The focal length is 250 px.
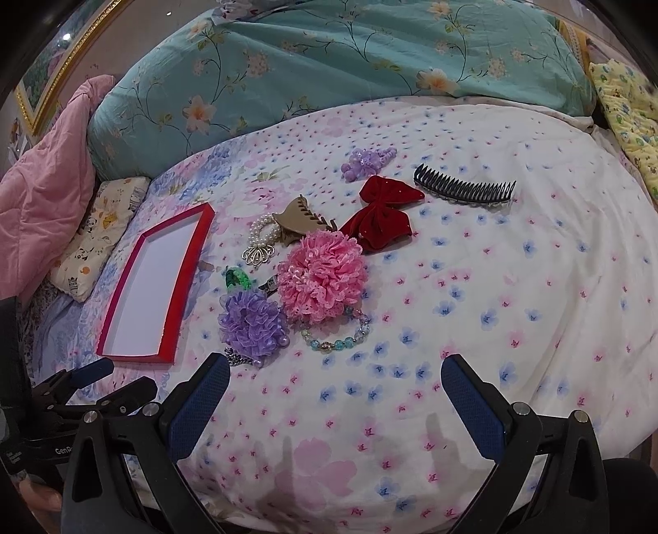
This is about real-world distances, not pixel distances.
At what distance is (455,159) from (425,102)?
0.835 feet

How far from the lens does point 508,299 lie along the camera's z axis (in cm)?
17.5

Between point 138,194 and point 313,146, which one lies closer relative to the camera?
point 313,146

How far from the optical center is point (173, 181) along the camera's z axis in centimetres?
55.6

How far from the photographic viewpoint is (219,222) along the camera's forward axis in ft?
1.29

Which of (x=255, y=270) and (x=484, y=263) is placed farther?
(x=255, y=270)

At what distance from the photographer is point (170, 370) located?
259 millimetres

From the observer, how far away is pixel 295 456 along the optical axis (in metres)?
0.16

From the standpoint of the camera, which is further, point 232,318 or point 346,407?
point 232,318

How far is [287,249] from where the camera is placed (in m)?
0.32

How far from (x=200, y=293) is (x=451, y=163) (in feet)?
1.31

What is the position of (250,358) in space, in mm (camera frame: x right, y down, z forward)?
(-87, 80, 247)

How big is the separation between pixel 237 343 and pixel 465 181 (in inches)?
12.94

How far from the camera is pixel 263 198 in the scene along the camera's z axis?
412 millimetres

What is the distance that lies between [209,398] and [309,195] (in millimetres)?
351

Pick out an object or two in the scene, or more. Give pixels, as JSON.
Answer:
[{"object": "pink blanket", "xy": [41, 180]}, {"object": "bead bracelet", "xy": [337, 336]}]

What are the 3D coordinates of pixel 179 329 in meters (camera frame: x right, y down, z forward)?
(-0.209, 0.065, 0.294)

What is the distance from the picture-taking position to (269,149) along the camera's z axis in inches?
19.21
